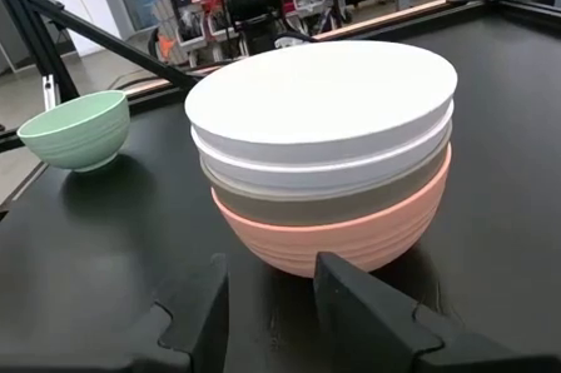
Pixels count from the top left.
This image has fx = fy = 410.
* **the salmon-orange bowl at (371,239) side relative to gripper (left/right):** Right.
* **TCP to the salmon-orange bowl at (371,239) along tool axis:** 88 mm.
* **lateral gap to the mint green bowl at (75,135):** Left 199 mm.
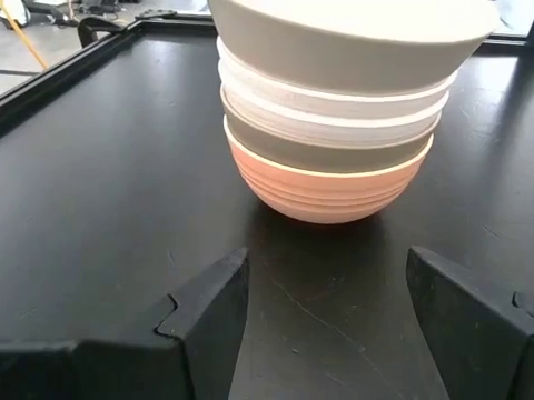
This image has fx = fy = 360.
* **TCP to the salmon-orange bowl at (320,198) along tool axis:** 113 mm.
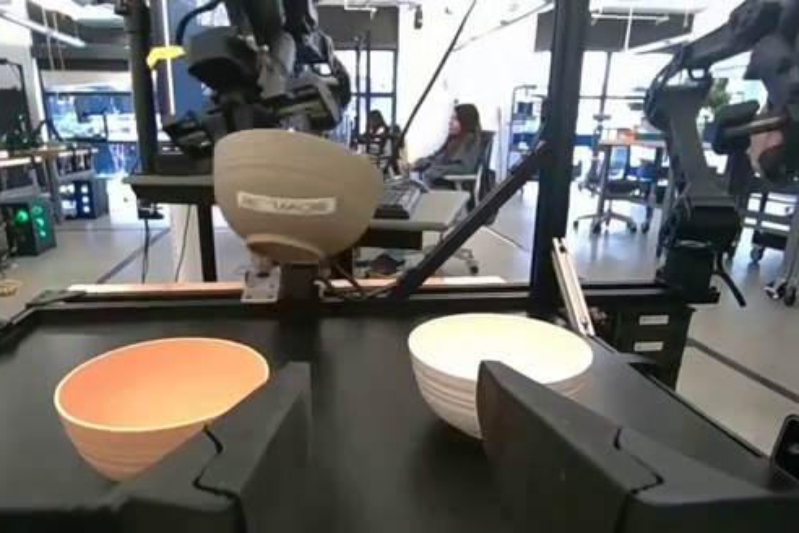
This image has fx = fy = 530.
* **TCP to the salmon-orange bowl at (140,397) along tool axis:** 287 mm.
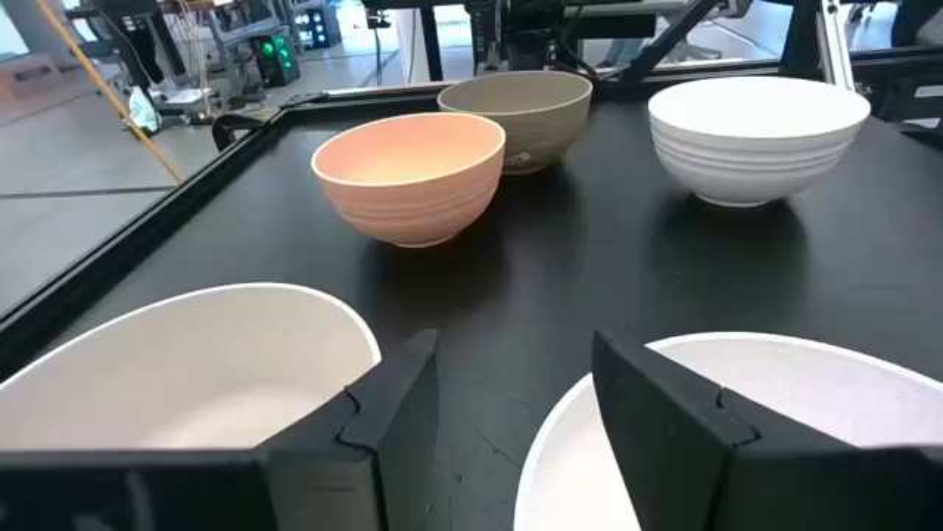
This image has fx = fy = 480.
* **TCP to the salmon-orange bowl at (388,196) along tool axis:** 216 mm.
